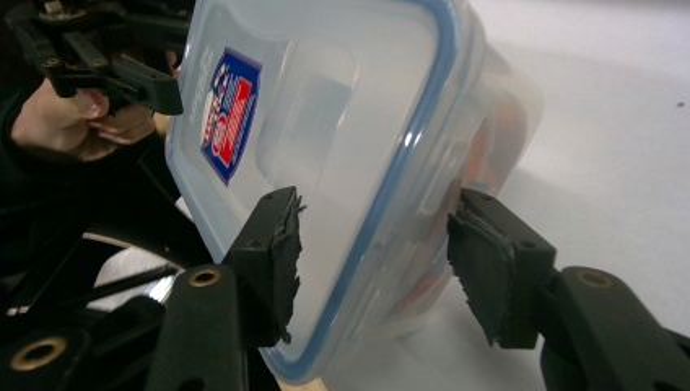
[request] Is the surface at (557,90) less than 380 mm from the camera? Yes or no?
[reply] yes
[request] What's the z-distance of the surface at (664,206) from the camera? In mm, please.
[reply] 126
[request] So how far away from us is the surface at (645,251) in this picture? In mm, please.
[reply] 123
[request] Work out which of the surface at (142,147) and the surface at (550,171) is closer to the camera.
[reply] surface at (550,171)
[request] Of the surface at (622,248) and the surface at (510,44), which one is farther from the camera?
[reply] surface at (510,44)
